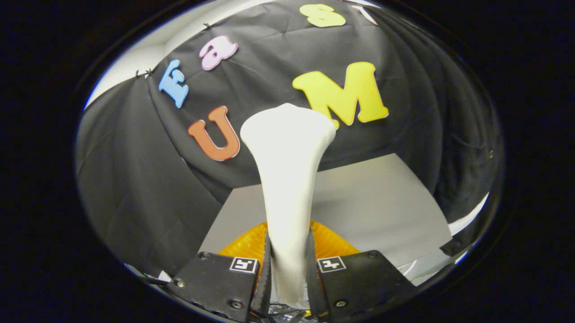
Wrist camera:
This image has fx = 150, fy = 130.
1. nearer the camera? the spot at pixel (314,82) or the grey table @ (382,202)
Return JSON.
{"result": "grey table @ (382,202)"}
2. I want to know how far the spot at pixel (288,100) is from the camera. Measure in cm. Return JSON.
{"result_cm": 53.5}
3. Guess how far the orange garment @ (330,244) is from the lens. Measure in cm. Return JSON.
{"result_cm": 9.0}
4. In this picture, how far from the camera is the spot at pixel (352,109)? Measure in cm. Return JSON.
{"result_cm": 53.4}
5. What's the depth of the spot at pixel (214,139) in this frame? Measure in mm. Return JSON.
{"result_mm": 642}
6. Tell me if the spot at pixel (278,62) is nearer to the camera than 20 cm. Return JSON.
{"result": false}
